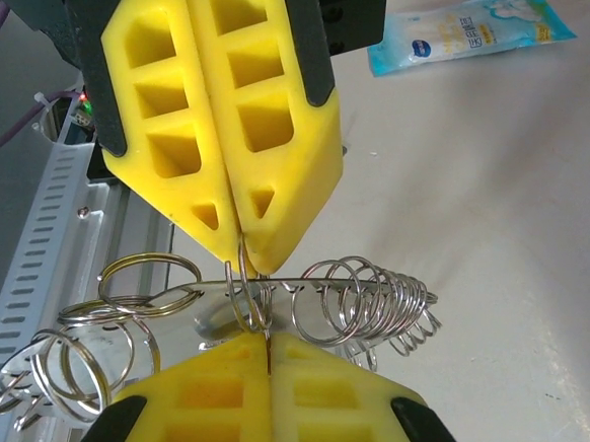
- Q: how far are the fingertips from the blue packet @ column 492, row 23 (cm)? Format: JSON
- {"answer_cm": 40.8}
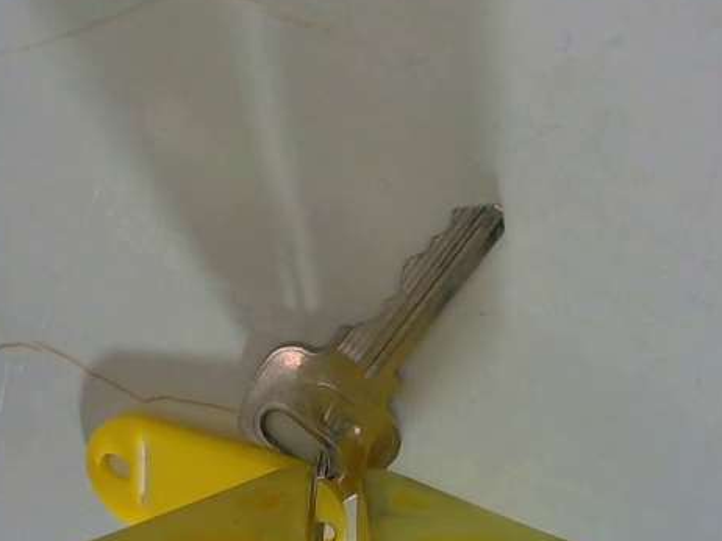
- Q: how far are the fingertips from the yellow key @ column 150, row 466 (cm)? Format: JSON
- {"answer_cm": 3.3}
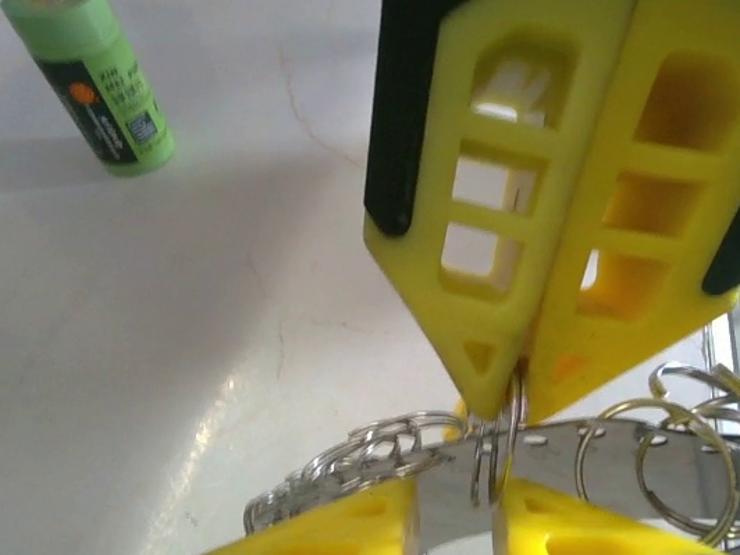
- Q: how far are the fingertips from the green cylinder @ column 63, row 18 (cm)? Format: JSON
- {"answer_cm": 33.5}
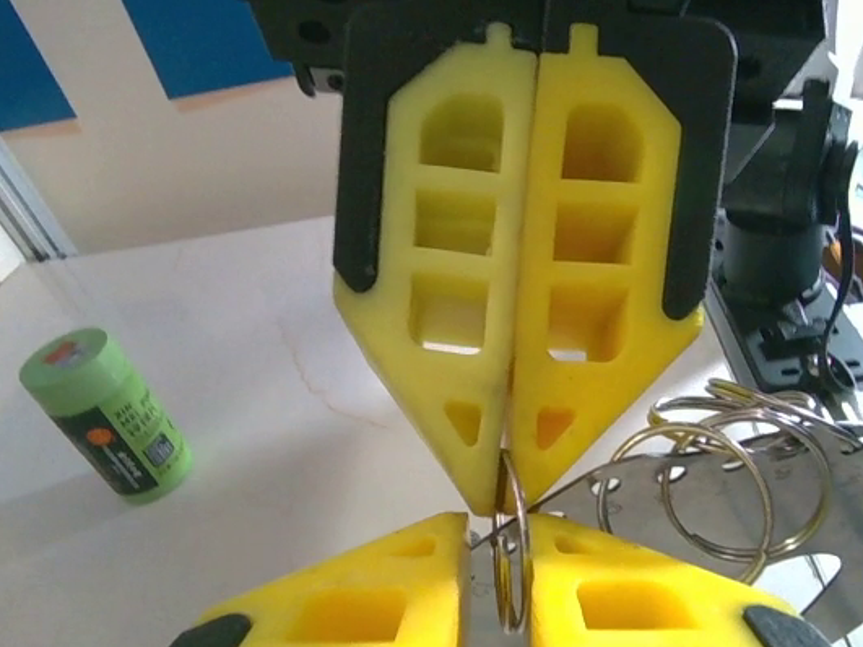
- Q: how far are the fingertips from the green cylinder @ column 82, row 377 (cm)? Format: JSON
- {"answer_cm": 33.7}
